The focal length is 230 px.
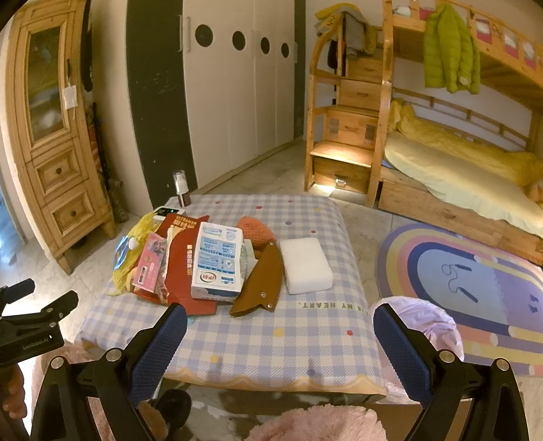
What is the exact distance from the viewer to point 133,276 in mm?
313

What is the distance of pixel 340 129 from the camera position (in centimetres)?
158.8

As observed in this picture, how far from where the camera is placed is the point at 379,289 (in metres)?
0.85

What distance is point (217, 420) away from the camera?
45.8cm

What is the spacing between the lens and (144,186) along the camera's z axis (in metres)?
1.17

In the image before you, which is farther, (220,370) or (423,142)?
(423,142)

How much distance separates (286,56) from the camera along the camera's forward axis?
1.94m

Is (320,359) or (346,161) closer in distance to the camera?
(320,359)

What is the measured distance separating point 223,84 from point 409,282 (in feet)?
5.34

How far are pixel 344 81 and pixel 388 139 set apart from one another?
2.503ft

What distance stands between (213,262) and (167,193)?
116.1cm

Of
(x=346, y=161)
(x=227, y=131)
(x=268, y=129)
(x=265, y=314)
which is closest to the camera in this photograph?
(x=265, y=314)

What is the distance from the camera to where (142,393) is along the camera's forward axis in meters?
0.06

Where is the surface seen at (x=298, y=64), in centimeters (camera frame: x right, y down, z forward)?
(28.4, -176.1, 219.0)

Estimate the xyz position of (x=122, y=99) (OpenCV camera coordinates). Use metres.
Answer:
(-0.768, -0.643, 0.906)

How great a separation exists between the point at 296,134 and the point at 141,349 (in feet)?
9.23

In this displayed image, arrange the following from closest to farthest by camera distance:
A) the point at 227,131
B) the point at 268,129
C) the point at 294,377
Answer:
the point at 294,377
the point at 227,131
the point at 268,129

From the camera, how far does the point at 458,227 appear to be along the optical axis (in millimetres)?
1104

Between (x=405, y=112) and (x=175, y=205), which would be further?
(x=405, y=112)

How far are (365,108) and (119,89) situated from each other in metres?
1.77

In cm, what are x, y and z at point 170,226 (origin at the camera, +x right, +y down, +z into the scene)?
(-18.1, 0.8, 39.0)

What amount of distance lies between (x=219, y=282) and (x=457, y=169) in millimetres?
1560

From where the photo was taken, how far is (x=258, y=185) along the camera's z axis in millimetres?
1706
